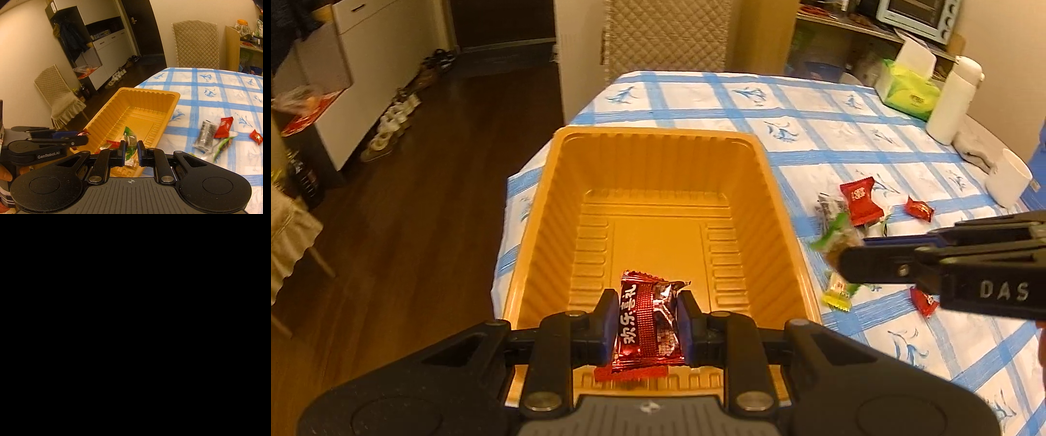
The distance between the lens and the silver packet at [205, 133] is 0.255 metres.
Of the red packet at [112, 142] and the small green-wrapped candy at [130, 141], the one in front from the camera's view is the small green-wrapped candy.
Point [50, 59] sits 1.544 metres from the camera.
The camera depth at point [126, 100] is 0.437 metres.
Point [180, 114] has a depth from the camera of 0.349 metres.
Measured from the camera, point [145, 114] is 0.395 metres away.
Looking through the camera, point [203, 194] is about 0.040 metres away.
When point [152, 36] and point [91, 190] are compared by camera distance, the farther is point [152, 36].
